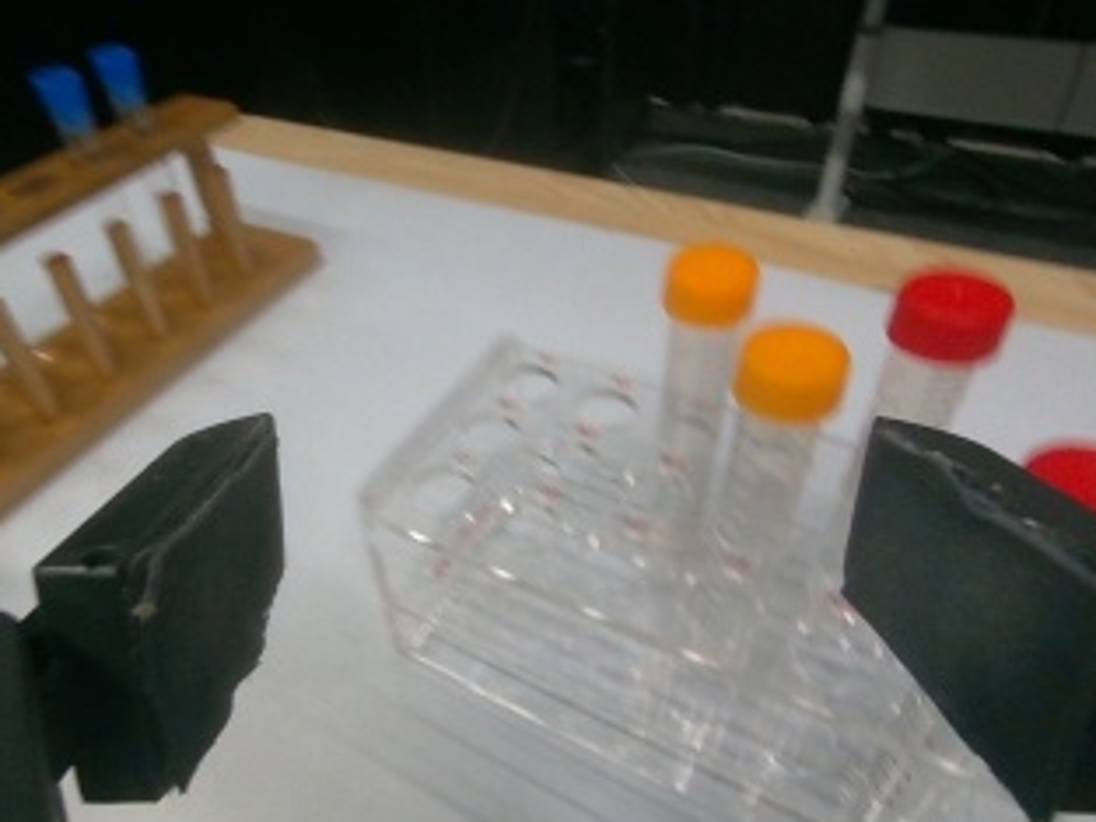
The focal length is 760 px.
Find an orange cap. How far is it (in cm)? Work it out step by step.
Location: (716, 271)
Endpoints: (667, 286), (754, 286)
Size in the image = 754 - 667 = 87 px
Real size ≈ 1.9 cm
Distance = focal length × real size / size in the image = 760 × 1.9 / 87 = 16.6 cm
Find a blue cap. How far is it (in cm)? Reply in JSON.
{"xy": [54, 78], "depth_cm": 30.2}
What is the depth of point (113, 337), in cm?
34.9
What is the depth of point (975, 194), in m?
1.66
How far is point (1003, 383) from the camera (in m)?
0.31
